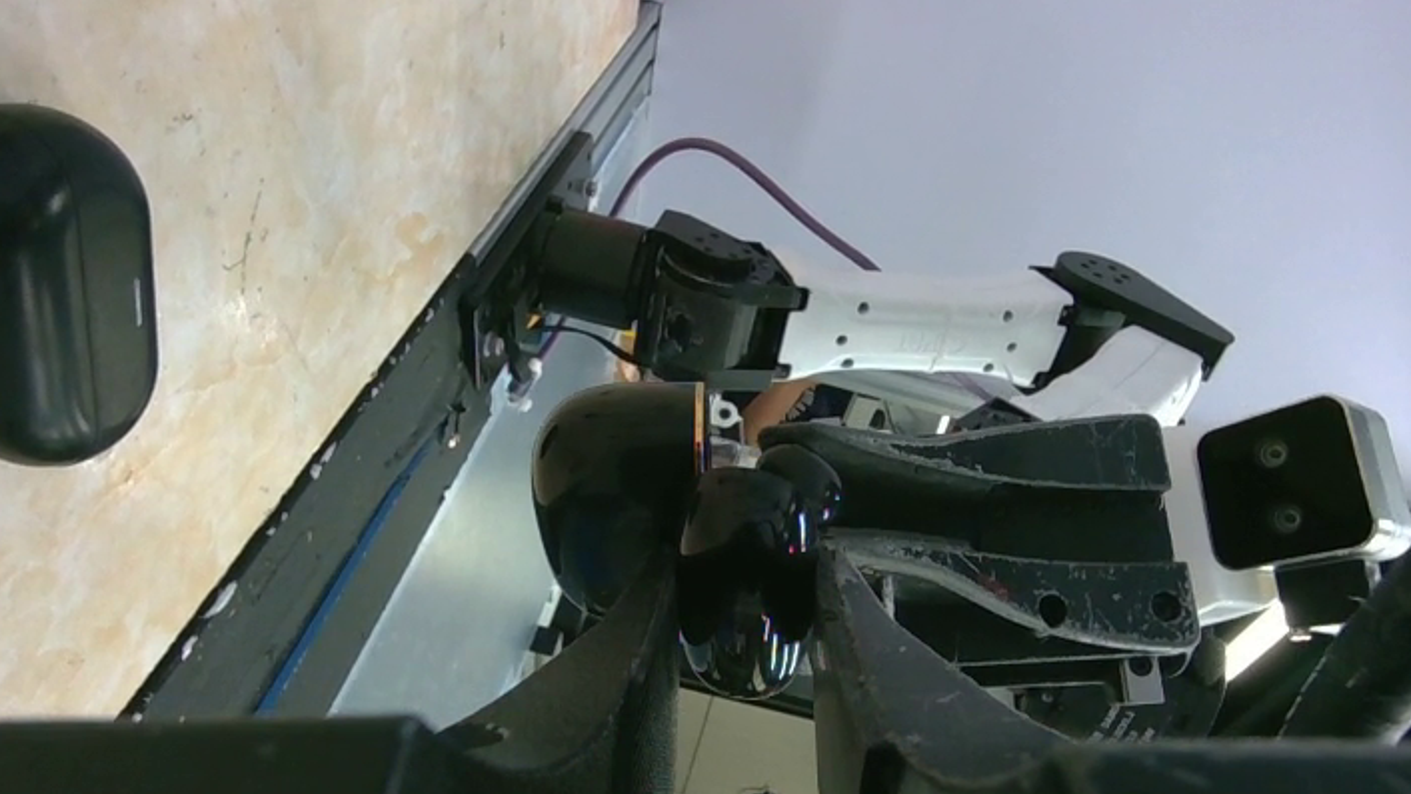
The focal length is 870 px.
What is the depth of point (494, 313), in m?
0.447
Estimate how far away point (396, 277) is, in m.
0.343
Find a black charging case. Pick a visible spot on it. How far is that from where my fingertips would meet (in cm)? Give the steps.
Where the fingertips would meet: at (751, 568), depth ~ 14.9 cm
Black charging case: at (22, 215), depth ~ 14.1 cm
Forward = object depth - fingertip depth = 14.1 - 14.9 = -0.8 cm
Right of the fingertips ~ -12.1 cm
Down from the fingertips ~ -5.9 cm
Distance = sqrt(forward**2 + right**2 + down**2) = sqrt((-0.8)**2 + (-12.1)**2 + (-5.9)**2) = 13.5 cm
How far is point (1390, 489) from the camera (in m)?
0.222
